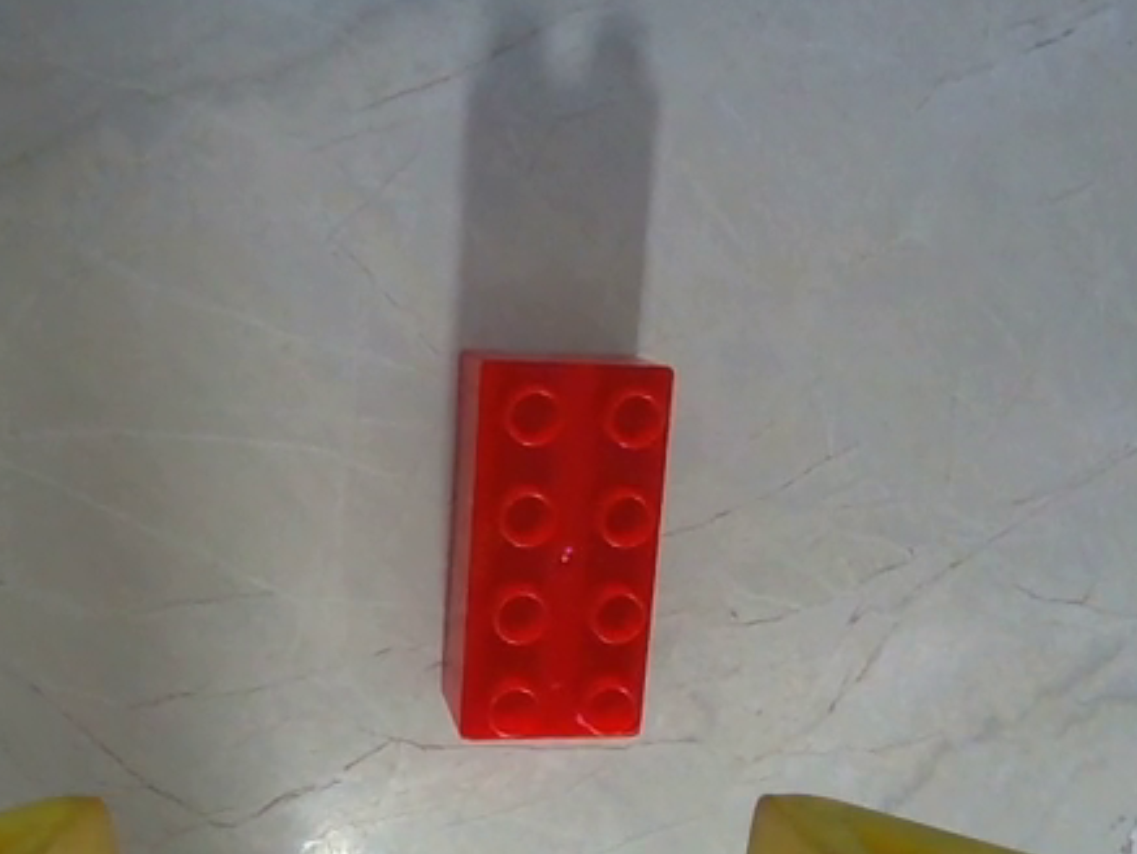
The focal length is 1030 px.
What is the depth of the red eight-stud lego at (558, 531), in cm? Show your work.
Physical span ≈ 6.3 cm
Edges: (549, 739), (567, 356)
Span in the image = sqrt((567 - 549)^2 + (739 - 356)^2) = 383 px
Depth = focal length * physical span / span in the image = 1030 * 6.3 / 383 = 16.9 cm
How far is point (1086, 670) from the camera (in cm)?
20.7
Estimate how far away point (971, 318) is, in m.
0.188
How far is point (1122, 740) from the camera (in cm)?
21.2
